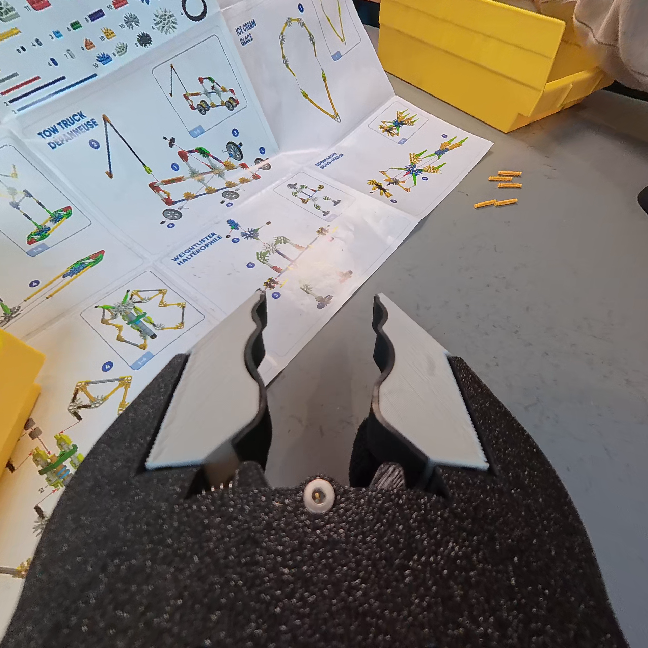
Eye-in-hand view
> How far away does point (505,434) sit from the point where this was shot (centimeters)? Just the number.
6.8
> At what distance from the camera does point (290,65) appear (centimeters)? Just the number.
28.3
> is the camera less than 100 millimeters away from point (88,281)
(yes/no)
no
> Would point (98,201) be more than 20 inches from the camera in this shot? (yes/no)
no
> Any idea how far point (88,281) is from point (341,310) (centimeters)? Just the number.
19.1
